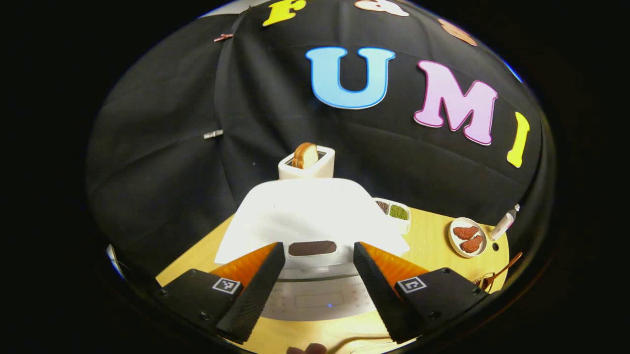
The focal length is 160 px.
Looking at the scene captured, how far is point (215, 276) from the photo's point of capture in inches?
2.66

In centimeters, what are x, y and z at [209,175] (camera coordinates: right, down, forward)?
(-58.0, -3.0, 71.7)

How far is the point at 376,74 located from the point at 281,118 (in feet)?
1.34

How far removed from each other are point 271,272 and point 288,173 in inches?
13.90

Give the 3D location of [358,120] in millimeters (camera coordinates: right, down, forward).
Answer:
(142, -231, 484)

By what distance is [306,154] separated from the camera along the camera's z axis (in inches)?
17.31

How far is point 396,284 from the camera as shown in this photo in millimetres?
66

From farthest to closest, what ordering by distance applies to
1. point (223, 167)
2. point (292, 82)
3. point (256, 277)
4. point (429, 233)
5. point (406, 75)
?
1. point (223, 167)
2. point (292, 82)
3. point (429, 233)
4. point (406, 75)
5. point (256, 277)

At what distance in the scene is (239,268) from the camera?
9.2 cm

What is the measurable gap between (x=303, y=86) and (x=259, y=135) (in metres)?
0.32

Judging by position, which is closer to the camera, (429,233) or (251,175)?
(429,233)

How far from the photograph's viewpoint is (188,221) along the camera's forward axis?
2.116 feet

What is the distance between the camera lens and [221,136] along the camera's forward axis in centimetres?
69.4

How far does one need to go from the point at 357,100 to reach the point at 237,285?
56.3 cm

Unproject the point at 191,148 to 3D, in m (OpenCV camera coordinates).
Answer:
(-0.608, -0.174, 0.576)

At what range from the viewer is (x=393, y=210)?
508mm

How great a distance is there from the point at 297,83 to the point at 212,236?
0.67 meters

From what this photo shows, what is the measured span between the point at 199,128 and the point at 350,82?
27.85 inches

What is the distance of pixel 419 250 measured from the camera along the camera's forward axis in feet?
1.17

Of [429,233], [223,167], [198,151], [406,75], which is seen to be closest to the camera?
[406,75]

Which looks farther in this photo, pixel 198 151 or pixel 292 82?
pixel 198 151

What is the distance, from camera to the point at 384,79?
375 mm

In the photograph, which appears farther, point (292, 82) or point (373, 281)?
point (292, 82)
